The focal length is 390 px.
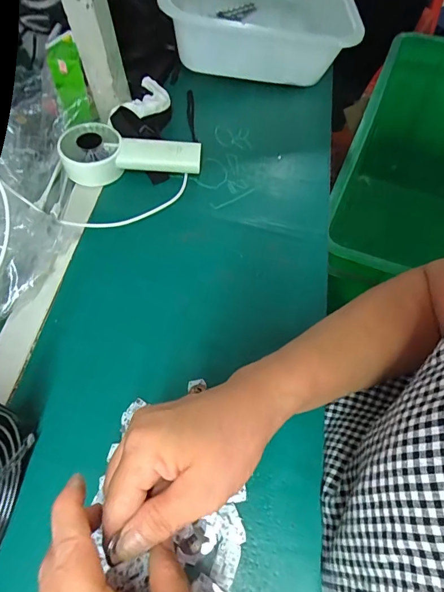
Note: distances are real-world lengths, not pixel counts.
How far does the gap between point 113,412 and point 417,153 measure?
3.136ft

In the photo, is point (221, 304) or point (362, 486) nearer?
point (362, 486)

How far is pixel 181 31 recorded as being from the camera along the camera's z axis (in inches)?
20.62

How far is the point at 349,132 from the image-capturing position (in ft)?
3.271

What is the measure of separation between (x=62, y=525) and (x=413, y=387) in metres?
0.220

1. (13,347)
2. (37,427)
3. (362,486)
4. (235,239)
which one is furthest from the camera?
(235,239)

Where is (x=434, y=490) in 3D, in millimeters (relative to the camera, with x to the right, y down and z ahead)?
(110, 101, 201)

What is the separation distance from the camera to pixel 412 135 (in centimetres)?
93.6

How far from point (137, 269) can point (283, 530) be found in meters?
0.297

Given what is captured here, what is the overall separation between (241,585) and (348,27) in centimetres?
65.9

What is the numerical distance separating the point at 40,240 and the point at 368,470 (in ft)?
1.277

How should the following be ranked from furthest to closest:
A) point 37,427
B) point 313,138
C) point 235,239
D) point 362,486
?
point 313,138 → point 235,239 → point 37,427 → point 362,486

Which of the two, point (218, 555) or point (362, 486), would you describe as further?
point (218, 555)

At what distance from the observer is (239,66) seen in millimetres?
570

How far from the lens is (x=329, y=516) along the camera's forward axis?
305mm

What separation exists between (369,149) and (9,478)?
0.998m

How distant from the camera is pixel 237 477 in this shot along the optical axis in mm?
215

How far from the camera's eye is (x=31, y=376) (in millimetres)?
389

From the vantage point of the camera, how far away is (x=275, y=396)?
238 millimetres

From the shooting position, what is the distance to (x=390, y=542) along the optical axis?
219mm

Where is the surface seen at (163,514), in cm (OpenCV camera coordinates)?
(-3.2, 11.9, 21.2)

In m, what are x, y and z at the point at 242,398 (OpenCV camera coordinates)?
(0.012, 0.062, 0.233)
